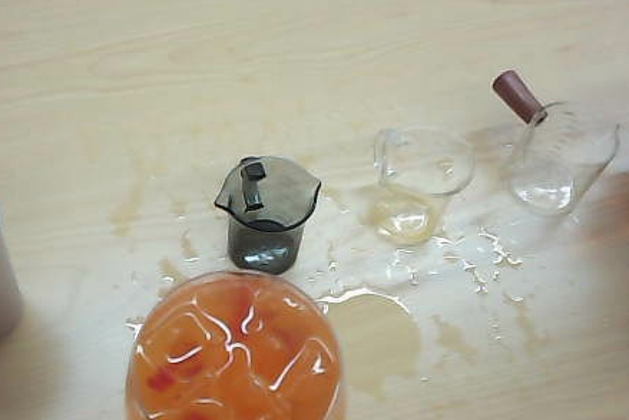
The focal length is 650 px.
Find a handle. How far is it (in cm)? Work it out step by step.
Pixel: (509, 85)
Edge pixels: (498, 75), (535, 112)
Size in pixels = sqrt((535 - 498)^2 + (112 - 75)^2) = 52 px
True size ≈ 4.0 cm
Distance from the camera = focal length * true size / size in pixels = 650 * 4.0 / 52 = 50.0 cm
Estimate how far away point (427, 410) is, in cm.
40.1
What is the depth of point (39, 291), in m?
0.429
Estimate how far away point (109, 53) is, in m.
0.546
